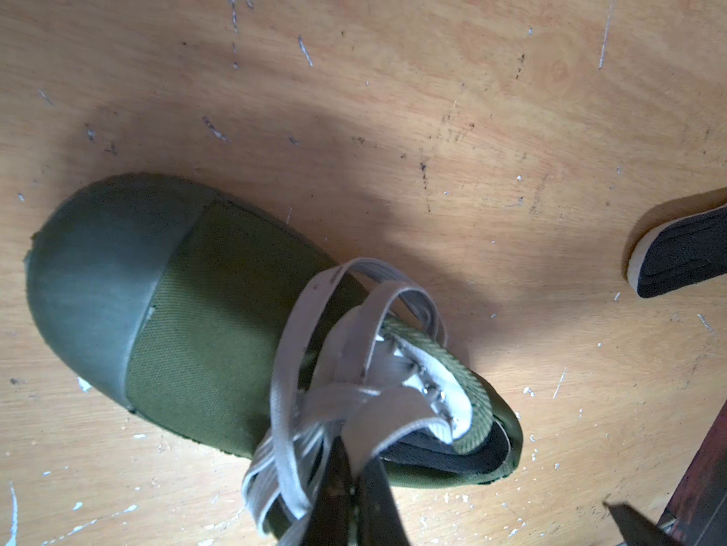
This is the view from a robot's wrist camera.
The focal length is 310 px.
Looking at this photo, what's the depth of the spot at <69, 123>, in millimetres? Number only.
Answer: 107
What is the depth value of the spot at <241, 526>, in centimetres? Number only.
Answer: 20.3
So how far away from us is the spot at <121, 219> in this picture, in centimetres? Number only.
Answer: 10.2
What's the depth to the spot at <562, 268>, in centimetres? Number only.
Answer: 24.7
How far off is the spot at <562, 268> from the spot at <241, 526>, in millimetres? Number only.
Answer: 293
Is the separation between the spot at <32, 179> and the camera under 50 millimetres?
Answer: No
